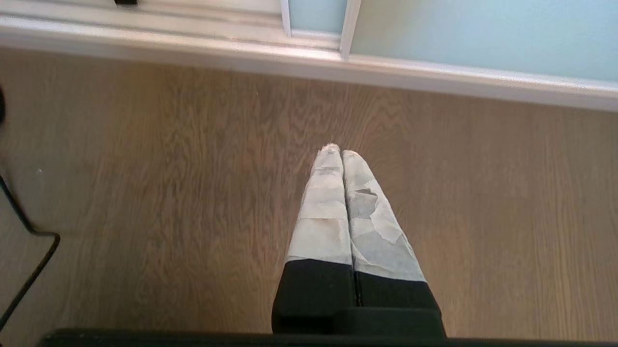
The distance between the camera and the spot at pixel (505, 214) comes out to 66 centimetres.
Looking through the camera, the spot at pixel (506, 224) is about 66 centimetres away.
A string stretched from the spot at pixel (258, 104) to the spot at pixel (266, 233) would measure 28 centimetres.
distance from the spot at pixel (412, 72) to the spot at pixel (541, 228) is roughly 43 centimetres
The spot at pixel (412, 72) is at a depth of 64 centimetres.
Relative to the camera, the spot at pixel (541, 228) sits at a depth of 66 centimetres.
